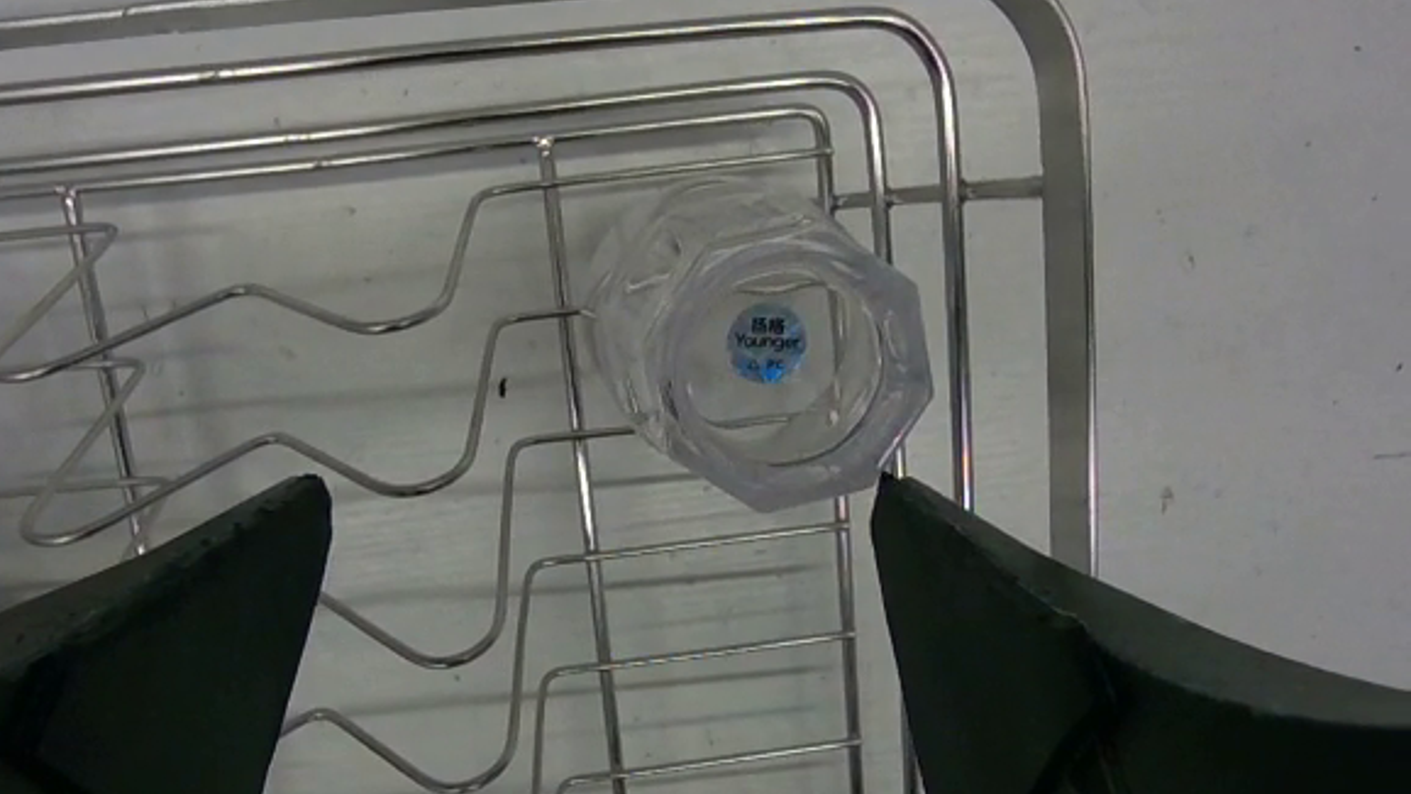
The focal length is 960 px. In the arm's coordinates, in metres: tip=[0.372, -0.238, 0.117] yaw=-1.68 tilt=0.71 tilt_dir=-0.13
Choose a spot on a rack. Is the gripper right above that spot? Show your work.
Rack: at (545, 152)
Spot straight below the gripper: (601, 426)
Gap right in the picture ~ -0.015 m
Gap up in the picture ~ 0.071 m
Picture right, in the arm's axes = (cos(yaw), sin(yaw)) = (cos(-1.68), sin(-1.68)) = (-0.109, -0.994)
Picture up, in the arm's axes = (-sin(yaw), cos(yaw)) = (0.994, -0.109)
Move = gap right * picture right + gap up * picture up = -0.015 * (-0.109, -0.994) + 0.071 * (0.994, -0.109) = (0.072, 0.007) m
Goal = tip + move = (0.372, -0.238) + (0.072, 0.007) = (0.444, -0.231) m
Distance to move = sqrt(0.072**2 + 0.007**2) = 0.072 m
Lined up (within 0.02 m)? 0.072 >= 0.02, so no
